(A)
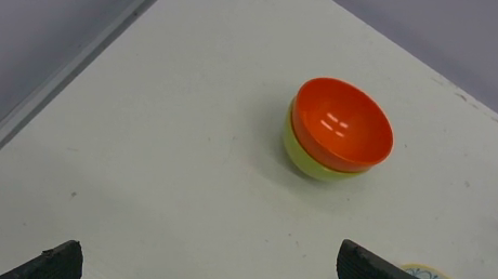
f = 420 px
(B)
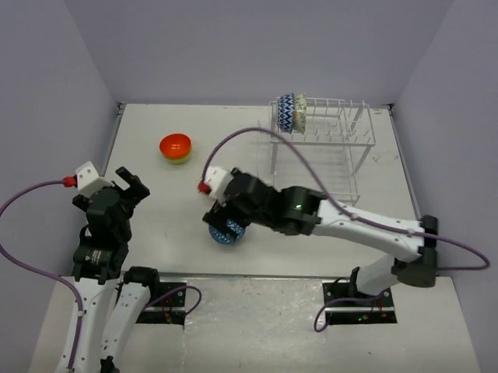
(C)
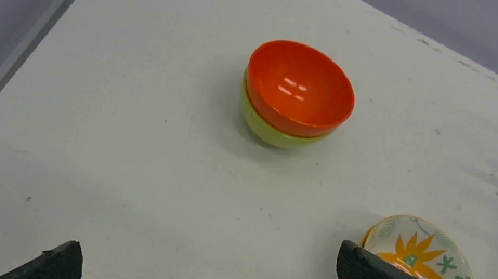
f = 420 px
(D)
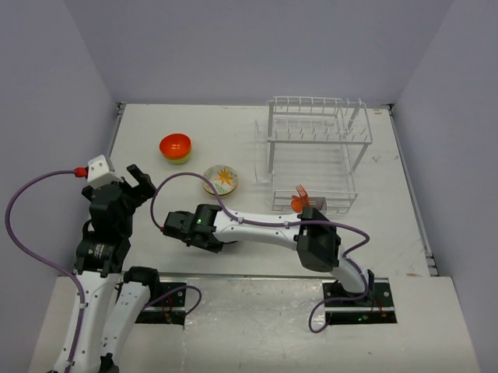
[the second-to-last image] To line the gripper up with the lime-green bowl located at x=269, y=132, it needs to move 5.1 centimetres right.
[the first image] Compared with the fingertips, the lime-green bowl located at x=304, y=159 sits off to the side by 8.9 centimetres right.
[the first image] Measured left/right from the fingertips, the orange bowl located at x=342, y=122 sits 13.8 centimetres right.
